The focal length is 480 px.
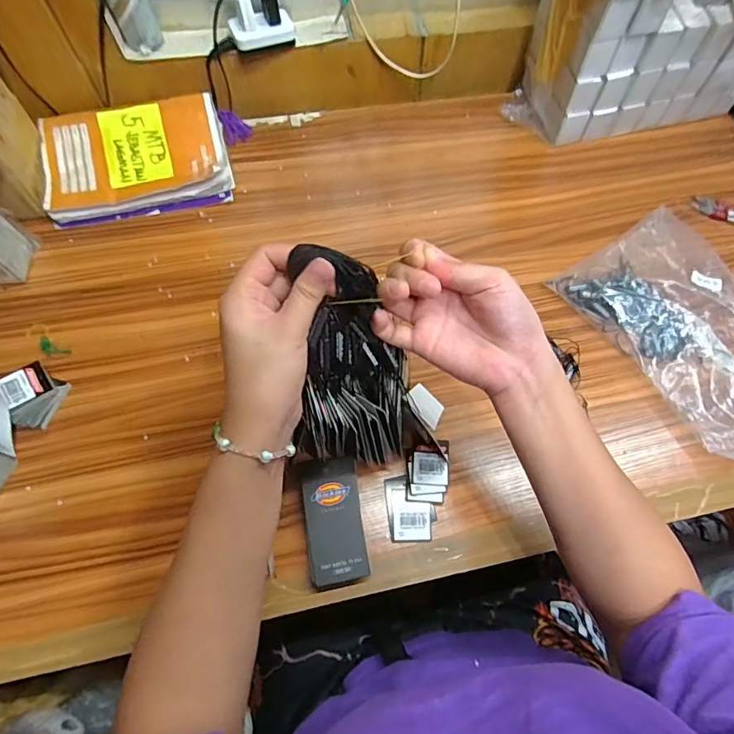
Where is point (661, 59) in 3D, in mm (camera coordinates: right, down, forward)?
(356, -364, 577)

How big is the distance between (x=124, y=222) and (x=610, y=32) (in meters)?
0.588

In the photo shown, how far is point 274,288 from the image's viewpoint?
31.6cm

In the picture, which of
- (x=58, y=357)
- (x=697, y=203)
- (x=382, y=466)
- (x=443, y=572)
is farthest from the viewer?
(x=697, y=203)

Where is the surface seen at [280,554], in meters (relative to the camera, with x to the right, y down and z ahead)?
(-0.078, 0.176, 0.437)

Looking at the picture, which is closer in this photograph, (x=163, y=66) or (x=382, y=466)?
(x=382, y=466)

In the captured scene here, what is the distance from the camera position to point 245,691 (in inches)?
12.20

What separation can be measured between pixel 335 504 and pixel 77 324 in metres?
0.346

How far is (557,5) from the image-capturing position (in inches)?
22.98

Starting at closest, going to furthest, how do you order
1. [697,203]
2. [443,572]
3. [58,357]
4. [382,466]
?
1. [443,572]
2. [382,466]
3. [58,357]
4. [697,203]

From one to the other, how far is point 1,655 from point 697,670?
1.712 ft

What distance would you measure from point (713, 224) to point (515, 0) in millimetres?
394

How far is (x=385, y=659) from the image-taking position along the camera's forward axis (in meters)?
0.445

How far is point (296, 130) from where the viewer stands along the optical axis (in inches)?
26.60

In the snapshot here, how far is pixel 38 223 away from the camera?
59.4 cm

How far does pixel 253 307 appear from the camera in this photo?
0.974 ft

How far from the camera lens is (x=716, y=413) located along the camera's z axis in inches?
18.66

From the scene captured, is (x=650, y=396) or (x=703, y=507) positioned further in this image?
(x=650, y=396)

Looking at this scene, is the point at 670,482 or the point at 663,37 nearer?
the point at 670,482

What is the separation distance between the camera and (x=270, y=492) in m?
0.296

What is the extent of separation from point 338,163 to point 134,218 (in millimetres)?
254

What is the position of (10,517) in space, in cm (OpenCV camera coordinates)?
(-32.3, 14.2, 45.8)

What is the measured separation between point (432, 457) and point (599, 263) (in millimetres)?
319
